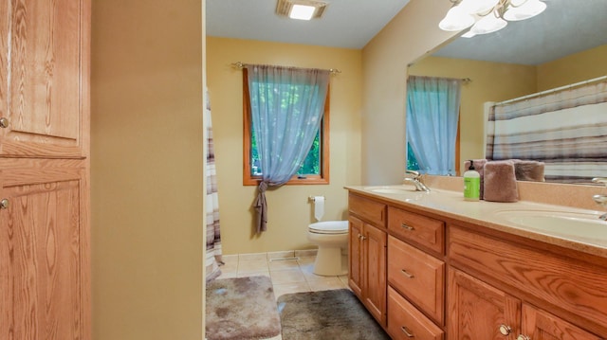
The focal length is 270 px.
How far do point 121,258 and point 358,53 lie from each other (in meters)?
2.92

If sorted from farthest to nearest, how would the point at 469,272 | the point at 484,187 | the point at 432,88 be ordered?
1. the point at 432,88
2. the point at 484,187
3. the point at 469,272

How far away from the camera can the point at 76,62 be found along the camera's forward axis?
98 cm

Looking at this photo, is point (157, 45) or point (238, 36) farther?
point (238, 36)

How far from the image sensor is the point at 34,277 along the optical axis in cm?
79

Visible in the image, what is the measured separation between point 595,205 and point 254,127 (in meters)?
2.45

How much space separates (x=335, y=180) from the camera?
9.95 feet

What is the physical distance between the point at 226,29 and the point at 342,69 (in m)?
1.28

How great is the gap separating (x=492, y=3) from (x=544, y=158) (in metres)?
0.88

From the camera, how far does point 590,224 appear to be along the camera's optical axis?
920 mm

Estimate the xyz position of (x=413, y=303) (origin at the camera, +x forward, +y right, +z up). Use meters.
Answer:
(1.28, 0.53, -0.64)

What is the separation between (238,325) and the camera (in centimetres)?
170

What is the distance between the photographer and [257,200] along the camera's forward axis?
2801 mm

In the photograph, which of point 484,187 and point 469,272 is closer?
point 469,272

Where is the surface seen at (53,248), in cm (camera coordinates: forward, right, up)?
(87, -81, -25)

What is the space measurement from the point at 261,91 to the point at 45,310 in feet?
7.63

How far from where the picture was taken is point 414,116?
2.16 m

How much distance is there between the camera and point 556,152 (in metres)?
1.22

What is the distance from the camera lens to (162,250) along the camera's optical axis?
1137 mm

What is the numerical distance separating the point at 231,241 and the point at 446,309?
7.28 feet

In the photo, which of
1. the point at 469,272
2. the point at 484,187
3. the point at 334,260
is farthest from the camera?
the point at 334,260

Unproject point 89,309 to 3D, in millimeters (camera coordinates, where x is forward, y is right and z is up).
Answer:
(1072, -856, -558)
